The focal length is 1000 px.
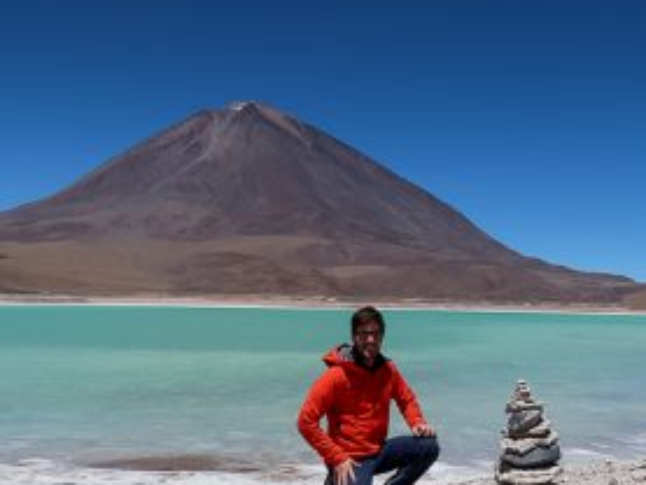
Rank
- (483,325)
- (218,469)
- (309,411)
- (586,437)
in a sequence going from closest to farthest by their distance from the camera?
(309,411)
(218,469)
(586,437)
(483,325)

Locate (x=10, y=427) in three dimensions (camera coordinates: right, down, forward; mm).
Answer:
(-3654, 2201, 12298)

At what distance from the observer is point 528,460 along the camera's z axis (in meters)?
6.59

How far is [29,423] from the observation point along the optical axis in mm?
12727

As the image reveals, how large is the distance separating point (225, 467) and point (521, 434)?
374 cm

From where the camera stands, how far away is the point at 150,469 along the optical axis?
9552 mm

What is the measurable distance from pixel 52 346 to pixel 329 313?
49.6 metres

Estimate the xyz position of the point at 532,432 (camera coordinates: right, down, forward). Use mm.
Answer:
(1446, 1313, 6723)

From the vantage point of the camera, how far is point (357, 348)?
19.8ft

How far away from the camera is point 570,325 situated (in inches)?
2355

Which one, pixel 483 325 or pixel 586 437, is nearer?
pixel 586 437

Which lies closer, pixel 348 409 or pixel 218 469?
pixel 348 409

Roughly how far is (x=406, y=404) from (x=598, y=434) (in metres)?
6.14

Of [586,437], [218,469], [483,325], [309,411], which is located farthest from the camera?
[483,325]

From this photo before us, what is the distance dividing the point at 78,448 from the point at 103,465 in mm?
1110

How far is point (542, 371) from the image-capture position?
21090 mm

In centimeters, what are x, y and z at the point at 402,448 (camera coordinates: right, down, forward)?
(51, 133, 637)

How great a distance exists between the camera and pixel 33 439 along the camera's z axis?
1139cm

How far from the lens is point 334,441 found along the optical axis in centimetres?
614

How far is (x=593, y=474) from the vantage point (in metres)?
8.13

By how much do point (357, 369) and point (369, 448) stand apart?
0.52 m

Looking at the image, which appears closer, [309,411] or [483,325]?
[309,411]

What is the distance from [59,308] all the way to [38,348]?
5097 cm
